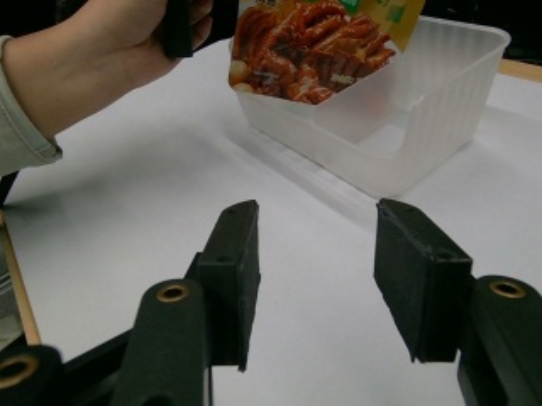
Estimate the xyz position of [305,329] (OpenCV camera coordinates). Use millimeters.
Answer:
(22, 80, 233)

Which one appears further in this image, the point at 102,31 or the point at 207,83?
the point at 207,83

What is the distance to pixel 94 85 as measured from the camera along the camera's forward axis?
0.938ft

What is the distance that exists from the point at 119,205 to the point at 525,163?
1.208 feet

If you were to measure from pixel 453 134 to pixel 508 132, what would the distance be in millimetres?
83

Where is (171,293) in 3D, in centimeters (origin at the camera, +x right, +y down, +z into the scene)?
(-1.9, 1.7, 7.1)

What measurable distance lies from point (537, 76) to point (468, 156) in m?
0.193

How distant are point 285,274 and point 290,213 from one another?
0.062 meters

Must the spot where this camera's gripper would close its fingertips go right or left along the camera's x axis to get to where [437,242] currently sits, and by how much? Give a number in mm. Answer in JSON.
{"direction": "right", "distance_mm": 21}

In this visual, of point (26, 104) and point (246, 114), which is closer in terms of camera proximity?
point (26, 104)

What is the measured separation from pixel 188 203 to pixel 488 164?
0.267 m

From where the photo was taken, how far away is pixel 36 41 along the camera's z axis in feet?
0.885

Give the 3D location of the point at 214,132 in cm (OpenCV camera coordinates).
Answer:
(-6.5, -8.1, 42.8)

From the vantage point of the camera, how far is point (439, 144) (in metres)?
0.287

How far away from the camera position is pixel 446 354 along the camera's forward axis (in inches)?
2.97

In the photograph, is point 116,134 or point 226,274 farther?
point 116,134

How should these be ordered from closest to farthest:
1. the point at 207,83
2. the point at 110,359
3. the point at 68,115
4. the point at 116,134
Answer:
the point at 110,359 → the point at 68,115 → the point at 116,134 → the point at 207,83

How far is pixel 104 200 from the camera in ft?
1.223

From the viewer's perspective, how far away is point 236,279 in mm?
72

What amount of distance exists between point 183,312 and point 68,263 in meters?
0.300

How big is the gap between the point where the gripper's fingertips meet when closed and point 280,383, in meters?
0.141

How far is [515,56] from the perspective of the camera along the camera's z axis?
1723 mm

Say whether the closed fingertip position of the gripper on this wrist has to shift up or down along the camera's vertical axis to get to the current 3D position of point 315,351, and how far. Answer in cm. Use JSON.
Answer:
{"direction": "down", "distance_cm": 8.3}

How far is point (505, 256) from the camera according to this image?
24.2cm

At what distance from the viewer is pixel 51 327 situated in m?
0.273

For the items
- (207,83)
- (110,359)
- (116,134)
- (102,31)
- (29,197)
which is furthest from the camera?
(207,83)

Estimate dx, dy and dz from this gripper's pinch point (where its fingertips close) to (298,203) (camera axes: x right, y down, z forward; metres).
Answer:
(0.011, -0.006, 0.206)
